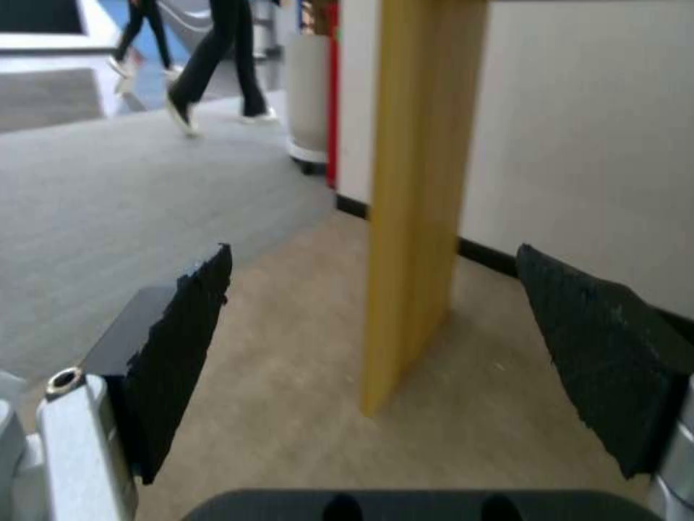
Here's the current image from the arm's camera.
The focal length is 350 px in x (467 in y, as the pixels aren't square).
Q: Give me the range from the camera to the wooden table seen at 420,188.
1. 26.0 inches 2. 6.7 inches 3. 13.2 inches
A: 1
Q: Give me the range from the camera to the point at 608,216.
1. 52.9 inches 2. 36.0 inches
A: 2
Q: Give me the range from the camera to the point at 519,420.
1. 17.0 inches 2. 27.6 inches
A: 2
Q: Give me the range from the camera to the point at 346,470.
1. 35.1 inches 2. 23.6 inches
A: 2
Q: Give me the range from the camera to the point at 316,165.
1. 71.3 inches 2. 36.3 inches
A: 1
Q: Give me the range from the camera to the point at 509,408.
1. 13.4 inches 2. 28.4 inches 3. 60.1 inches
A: 2
